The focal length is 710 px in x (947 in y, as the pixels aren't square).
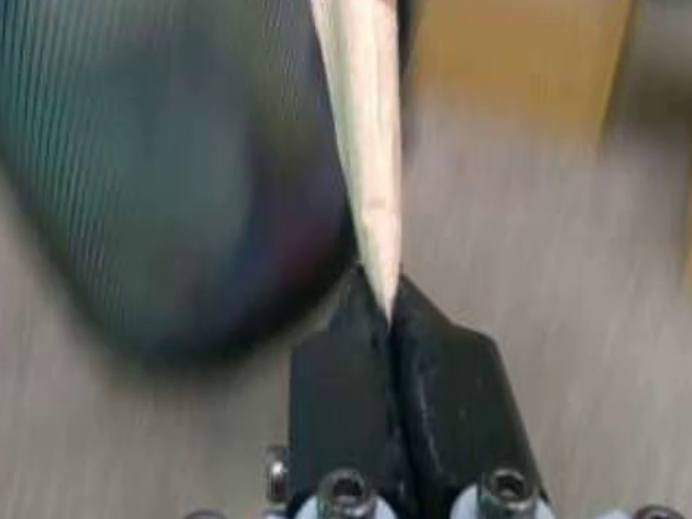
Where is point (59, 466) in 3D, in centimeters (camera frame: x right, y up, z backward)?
(-13.9, -7.5, -33.4)

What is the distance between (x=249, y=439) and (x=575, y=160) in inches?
8.74

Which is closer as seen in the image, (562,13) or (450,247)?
(450,247)

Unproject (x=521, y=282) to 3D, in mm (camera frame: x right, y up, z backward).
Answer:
(88, -9, -360)

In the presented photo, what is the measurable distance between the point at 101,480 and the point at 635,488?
0.235 metres

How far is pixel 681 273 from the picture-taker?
1.204 feet

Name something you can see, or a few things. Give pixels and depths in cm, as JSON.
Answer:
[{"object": "thin pale wooden stick", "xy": [354, 40], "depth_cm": 13.0}]

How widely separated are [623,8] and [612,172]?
13.9cm

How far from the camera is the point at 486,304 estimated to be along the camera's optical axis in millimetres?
351

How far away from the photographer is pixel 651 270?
0.368 metres

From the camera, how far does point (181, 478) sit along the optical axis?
316mm

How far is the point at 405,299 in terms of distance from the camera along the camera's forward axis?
12.8 cm

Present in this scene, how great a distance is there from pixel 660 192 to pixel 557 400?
0.449ft

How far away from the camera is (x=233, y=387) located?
35.2 centimetres

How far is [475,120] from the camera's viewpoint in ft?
1.426

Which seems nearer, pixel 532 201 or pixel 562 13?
pixel 532 201

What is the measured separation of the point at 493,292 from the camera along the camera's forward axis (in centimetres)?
35.5
